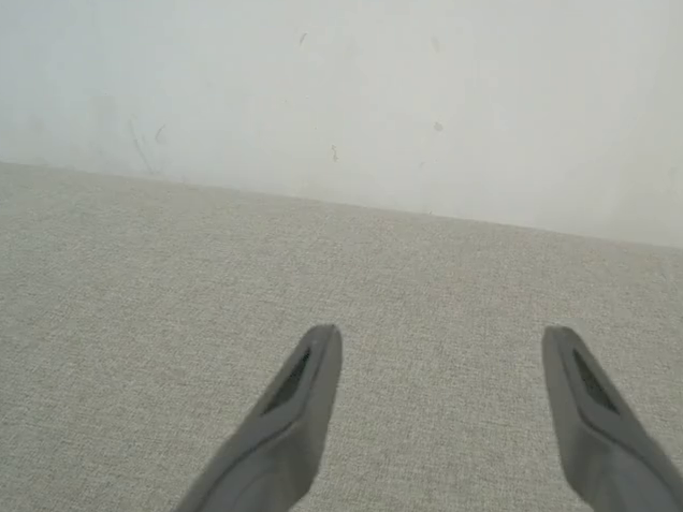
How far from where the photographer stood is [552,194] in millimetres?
599

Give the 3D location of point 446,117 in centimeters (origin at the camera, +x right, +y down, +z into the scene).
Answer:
(11.8, -15.7, 59.2)

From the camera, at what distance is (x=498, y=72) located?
1.790ft

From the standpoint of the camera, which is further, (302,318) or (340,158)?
(340,158)

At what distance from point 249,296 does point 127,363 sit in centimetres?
8.4

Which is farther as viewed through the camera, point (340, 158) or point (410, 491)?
point (340, 158)

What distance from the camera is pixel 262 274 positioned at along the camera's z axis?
0.398 m

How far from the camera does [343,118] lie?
633 mm

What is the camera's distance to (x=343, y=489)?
0.821ft

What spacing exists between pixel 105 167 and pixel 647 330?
0.708 meters

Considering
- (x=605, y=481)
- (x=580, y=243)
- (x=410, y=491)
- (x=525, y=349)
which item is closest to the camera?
(x=605, y=481)

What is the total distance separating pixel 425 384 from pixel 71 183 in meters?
0.434

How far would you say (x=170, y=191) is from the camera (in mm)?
548

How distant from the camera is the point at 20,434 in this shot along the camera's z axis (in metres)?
0.290

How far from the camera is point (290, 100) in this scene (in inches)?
25.31

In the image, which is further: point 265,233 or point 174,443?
point 265,233

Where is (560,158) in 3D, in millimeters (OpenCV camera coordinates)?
(247, -112, 572)

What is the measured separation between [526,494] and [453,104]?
44.5 cm

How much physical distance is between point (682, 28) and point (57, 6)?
0.684 meters

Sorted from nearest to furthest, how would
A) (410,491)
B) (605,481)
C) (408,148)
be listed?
(605,481), (410,491), (408,148)

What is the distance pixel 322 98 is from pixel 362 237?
0.243 m

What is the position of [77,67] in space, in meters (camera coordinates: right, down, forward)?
(-0.314, -0.229, 0.710)

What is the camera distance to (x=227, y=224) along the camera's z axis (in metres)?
0.472
